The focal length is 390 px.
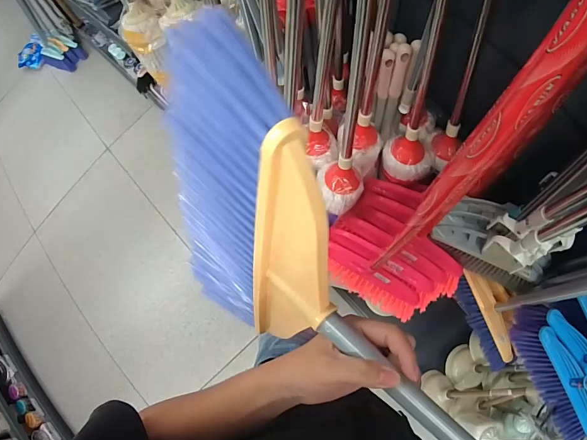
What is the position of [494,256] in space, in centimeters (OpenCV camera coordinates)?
(40.9, 6.5, 71.1)

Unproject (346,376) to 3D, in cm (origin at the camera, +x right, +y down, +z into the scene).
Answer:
(3.9, 11.5, 26.9)

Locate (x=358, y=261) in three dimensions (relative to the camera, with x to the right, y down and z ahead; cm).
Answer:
(14.7, 9.3, 85.9)

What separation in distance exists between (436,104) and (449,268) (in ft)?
1.273

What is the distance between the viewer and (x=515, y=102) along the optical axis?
283 mm

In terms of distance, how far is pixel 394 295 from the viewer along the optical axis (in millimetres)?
839

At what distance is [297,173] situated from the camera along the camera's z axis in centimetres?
22.0

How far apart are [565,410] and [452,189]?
56.1cm

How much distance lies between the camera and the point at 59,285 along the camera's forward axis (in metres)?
1.662

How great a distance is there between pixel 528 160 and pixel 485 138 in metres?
0.670

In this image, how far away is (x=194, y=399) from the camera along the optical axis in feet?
1.111

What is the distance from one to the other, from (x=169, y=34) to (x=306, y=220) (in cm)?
16.0

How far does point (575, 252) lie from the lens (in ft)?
2.152

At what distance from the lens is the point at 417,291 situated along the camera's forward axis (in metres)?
0.856

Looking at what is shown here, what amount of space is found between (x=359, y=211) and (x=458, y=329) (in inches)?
25.67

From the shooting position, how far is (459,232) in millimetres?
758

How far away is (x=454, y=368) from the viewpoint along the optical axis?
1091 mm
